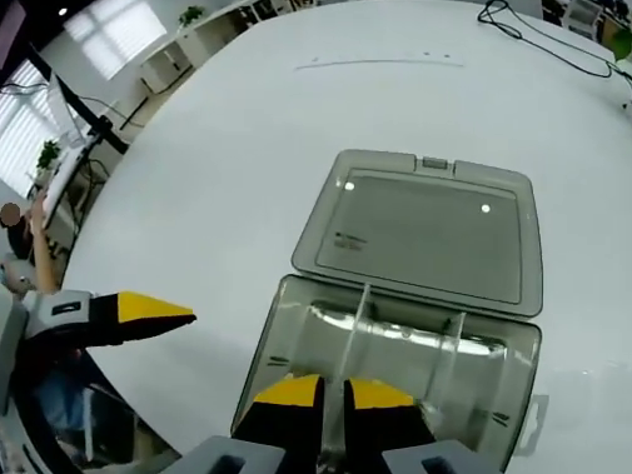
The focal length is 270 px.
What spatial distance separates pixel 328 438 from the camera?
0.465ft

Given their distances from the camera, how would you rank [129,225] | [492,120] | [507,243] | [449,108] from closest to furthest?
[507,243]
[492,120]
[449,108]
[129,225]

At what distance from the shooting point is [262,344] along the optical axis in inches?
5.83

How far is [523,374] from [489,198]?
0.128 m

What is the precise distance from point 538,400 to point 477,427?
0.169ft

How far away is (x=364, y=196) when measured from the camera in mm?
198

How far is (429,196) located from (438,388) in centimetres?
13.7

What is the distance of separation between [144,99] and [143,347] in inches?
204.59

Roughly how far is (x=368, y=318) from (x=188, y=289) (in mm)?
182

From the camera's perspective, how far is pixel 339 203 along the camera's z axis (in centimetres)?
20.0

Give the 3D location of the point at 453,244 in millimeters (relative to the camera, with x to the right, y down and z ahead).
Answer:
(91, 4, 159)

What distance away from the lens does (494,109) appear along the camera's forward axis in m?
0.235

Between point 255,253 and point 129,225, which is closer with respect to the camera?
point 255,253

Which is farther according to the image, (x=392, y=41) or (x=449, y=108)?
(x=392, y=41)

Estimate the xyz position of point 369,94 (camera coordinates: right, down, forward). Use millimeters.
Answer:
(66, -187, 305)

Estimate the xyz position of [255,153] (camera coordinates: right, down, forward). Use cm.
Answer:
(-7.5, -10.4, 31.1)

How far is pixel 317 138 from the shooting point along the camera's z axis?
287 millimetres

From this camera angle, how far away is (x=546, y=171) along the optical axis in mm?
180

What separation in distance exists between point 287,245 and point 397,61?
1.106 feet

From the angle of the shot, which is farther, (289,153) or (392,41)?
(392,41)

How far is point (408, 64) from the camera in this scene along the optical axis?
32.4cm

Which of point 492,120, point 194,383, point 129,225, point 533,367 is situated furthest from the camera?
point 129,225

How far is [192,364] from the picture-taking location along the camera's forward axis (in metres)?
0.205
